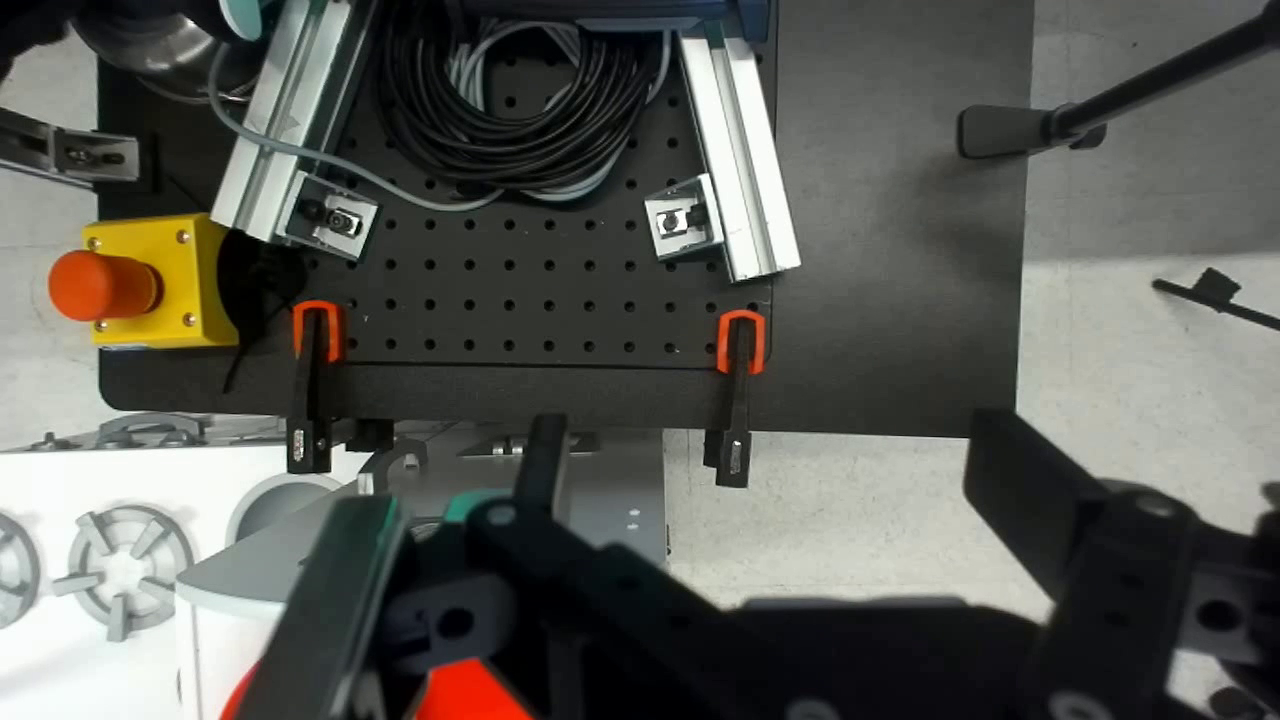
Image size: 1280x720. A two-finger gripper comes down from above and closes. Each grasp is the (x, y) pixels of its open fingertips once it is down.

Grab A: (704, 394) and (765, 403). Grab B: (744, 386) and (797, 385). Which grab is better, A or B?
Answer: A

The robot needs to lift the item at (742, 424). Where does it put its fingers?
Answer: [[708, 392], [760, 394]]

